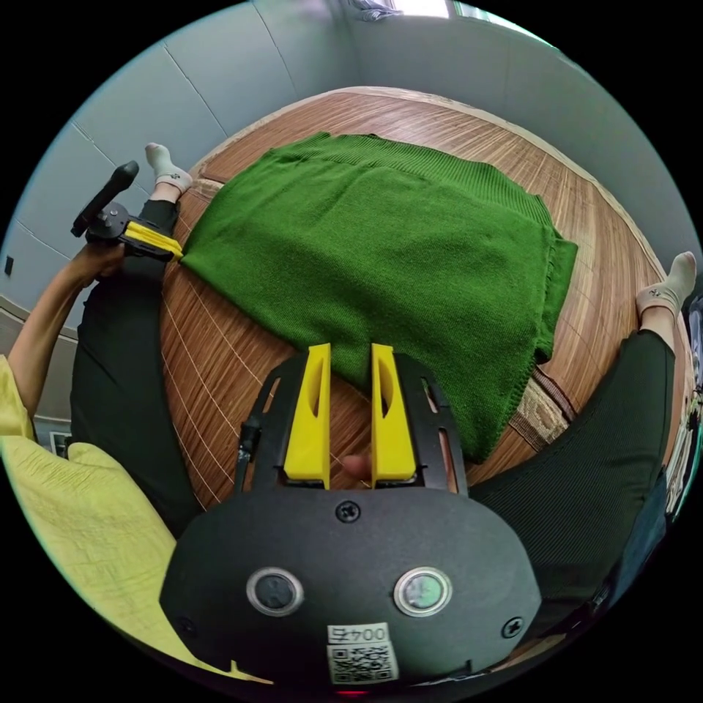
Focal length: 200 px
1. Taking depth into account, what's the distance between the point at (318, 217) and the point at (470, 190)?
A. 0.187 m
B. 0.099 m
A
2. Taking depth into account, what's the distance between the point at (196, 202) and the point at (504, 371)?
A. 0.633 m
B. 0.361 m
A
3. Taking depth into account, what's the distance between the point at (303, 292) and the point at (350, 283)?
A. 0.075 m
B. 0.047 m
B
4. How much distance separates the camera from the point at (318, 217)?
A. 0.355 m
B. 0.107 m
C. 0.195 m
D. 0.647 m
C
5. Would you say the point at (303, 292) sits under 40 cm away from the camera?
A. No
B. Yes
B
